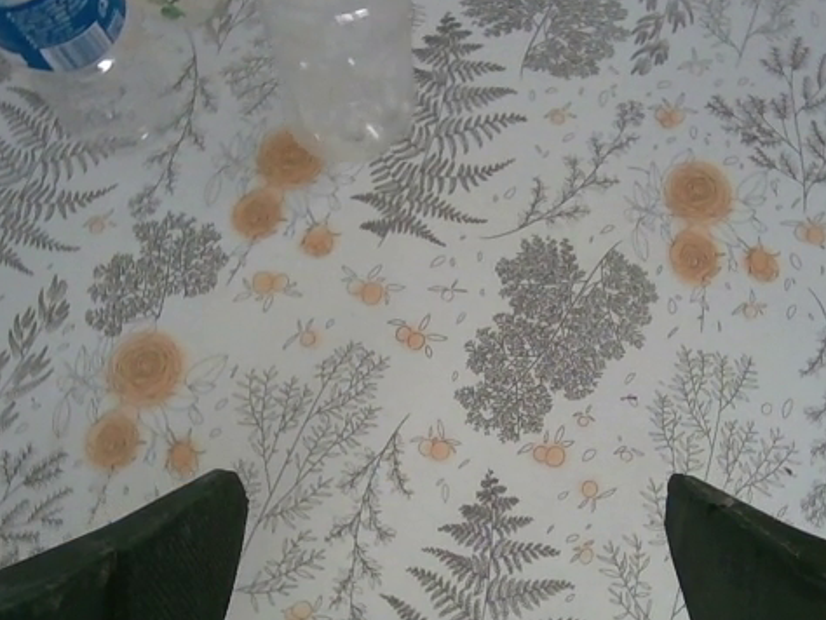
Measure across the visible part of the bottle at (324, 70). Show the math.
True size ~ 7.4 cm
Edge pixels: (277, 71), (412, 69)
Size in the image = sqrt((412 - 277)**2 + (71 - 69)**2) = 135 px
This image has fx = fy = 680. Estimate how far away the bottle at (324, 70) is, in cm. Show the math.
Distance = focal length * true size / size in the image = 680 * 7.4 / 135 = 37.3 cm
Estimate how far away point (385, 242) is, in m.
0.385
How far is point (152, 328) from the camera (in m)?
0.371
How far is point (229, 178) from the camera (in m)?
0.394
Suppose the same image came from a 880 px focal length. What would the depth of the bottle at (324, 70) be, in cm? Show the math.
Distance = focal length * true size / size in the image = 880 * 7.4 / 135 = 48.2 cm
